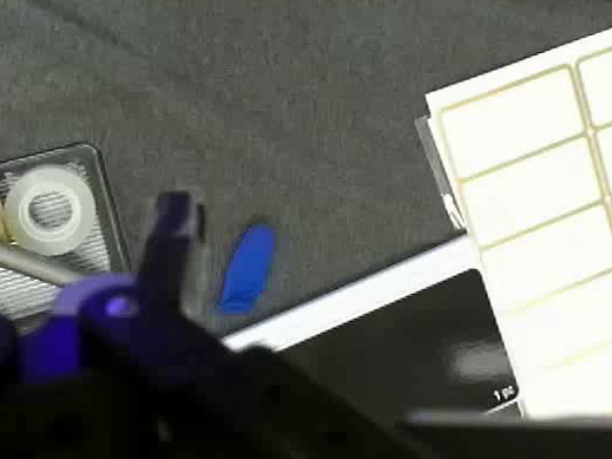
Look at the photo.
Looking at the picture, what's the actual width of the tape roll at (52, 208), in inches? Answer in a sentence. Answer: The real width of the tape roll at (52, 208) is roughly 2.1 inches.
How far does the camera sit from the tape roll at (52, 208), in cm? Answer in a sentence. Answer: The distance from the camera to the tape roll at (52, 208) is 52.0 centimeters.
